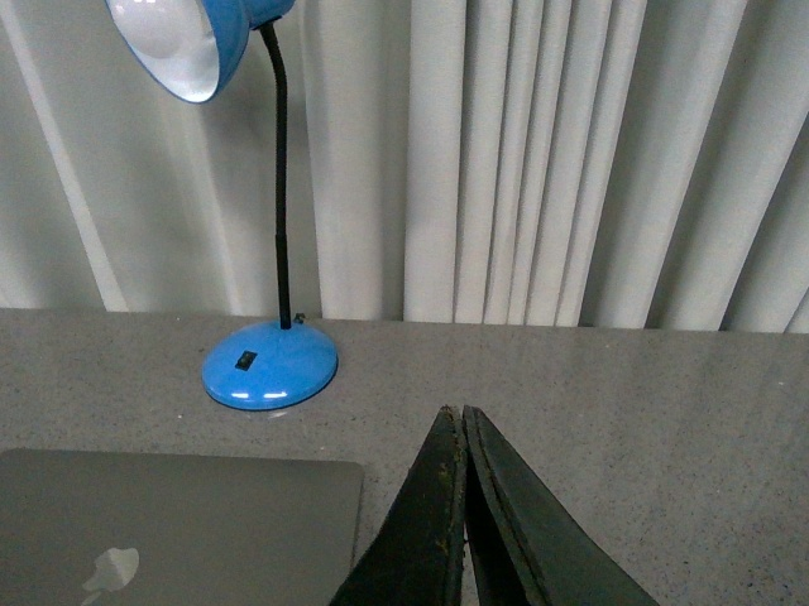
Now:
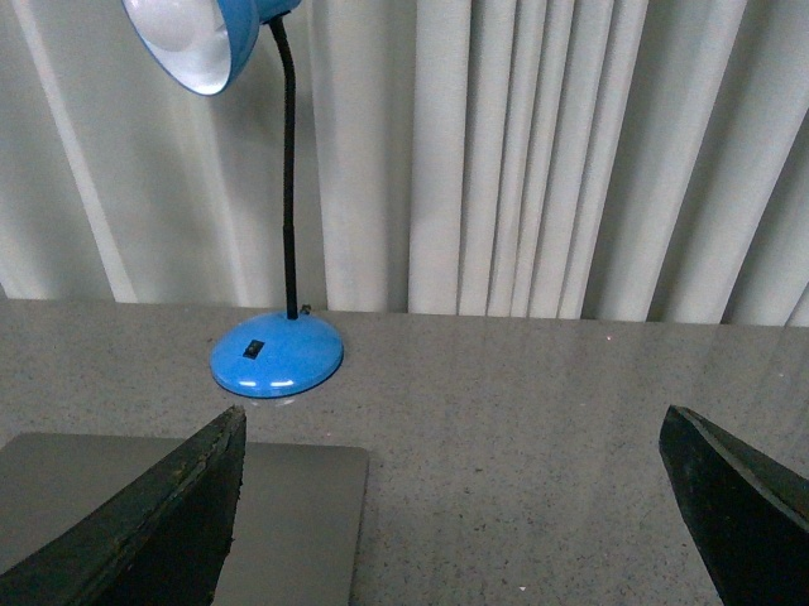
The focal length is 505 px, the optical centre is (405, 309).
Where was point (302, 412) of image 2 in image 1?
[295, 425]
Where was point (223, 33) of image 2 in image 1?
[211, 39]
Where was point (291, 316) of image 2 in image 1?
[284, 325]
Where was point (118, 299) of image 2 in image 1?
[108, 308]
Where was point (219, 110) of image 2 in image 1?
[209, 117]
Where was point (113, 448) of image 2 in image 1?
[100, 464]
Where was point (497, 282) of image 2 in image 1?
[493, 290]
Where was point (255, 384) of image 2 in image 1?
[248, 396]
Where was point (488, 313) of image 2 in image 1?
[485, 321]
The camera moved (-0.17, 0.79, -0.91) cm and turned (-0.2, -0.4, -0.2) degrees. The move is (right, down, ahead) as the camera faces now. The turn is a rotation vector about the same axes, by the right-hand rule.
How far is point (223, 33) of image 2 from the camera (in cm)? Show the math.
Same point in image 1: (211, 39)
Lens distortion: small
Corrected for the turn = (211, 39) rotated by (0.2, 0.4, 0.2) degrees = (216, 37)
Disparity in x = 216 - 223 = -7 px, too small to triangulate
Estimated depth ~ 34.6 cm
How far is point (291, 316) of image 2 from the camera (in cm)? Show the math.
Same point in image 1: (284, 325)
Lens distortion: small
Corrected for the turn = (284, 325) rotated by (0.2, 0.4, 0.2) degrees = (288, 323)
Disparity in y = 323 - 316 = 7 px, too small to triangulate
Estimated depth ~ 55.5 cm
